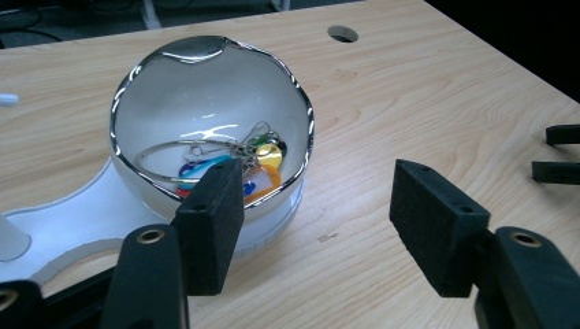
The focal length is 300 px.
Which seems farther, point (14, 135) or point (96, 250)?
point (14, 135)

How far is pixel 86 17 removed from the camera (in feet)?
4.718

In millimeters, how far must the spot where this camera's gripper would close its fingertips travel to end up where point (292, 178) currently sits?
82

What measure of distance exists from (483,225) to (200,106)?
8.43 inches

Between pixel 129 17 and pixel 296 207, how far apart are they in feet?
5.530

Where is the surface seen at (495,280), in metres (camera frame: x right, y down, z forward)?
(0.044, 0.025, 0.064)

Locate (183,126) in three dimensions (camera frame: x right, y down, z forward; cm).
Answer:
(-8.6, -3.1, 24.1)

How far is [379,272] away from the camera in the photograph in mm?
241

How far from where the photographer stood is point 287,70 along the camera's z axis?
221 mm

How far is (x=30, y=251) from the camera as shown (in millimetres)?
196

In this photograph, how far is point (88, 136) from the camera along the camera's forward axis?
10.85 inches

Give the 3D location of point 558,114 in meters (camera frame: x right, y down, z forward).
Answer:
(0.381, -0.071, 0.419)

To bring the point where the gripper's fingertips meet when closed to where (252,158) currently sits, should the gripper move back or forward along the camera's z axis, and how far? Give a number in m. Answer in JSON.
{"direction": "forward", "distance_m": 0.111}

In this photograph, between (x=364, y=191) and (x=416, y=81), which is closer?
(x=364, y=191)

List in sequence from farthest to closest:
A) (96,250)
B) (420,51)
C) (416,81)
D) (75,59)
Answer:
1. (420,51)
2. (416,81)
3. (75,59)
4. (96,250)

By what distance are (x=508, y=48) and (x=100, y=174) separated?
3.512 ft

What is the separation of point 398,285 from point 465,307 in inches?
2.18

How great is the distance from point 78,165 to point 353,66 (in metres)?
0.340

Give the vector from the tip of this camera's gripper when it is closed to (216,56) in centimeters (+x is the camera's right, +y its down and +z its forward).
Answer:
(-5.7, -7.6, 7.6)

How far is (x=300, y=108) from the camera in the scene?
21.7 centimetres

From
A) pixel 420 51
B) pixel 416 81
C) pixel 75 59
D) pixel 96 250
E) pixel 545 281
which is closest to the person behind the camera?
pixel 545 281

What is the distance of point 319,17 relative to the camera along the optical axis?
480 mm

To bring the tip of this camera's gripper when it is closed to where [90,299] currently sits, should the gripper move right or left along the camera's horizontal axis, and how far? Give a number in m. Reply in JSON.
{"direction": "left", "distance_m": 0.052}

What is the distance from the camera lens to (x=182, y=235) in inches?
2.81

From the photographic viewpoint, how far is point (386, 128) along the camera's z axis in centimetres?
34.5

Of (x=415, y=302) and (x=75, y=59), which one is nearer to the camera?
(x=415, y=302)
